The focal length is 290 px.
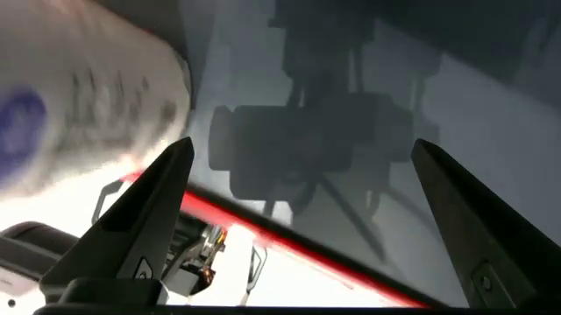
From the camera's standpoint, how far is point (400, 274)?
0.187 m

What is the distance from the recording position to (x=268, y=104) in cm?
17.6

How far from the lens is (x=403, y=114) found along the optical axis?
0.574ft

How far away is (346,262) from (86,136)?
161mm

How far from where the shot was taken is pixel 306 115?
176mm

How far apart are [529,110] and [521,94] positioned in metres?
0.011

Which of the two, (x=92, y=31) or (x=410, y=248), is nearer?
(x=92, y=31)

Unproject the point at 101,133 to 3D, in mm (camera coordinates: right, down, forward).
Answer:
(-63, -8, 102)

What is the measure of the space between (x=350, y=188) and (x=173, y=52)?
131 millimetres

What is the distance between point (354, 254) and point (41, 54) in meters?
0.181

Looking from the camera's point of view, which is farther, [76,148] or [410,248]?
[410,248]

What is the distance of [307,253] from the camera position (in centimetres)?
18.6

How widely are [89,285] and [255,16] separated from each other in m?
0.157

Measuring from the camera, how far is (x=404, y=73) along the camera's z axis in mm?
172

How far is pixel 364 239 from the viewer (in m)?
0.185

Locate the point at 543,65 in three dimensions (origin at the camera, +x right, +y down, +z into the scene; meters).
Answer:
(0.157, -0.054, 0.171)

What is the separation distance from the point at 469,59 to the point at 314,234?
142 mm

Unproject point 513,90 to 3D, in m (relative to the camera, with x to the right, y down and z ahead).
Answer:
(0.142, -0.040, 0.172)

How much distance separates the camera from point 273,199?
0.601 feet

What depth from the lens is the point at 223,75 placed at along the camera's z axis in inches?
6.87

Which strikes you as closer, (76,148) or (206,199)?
(76,148)
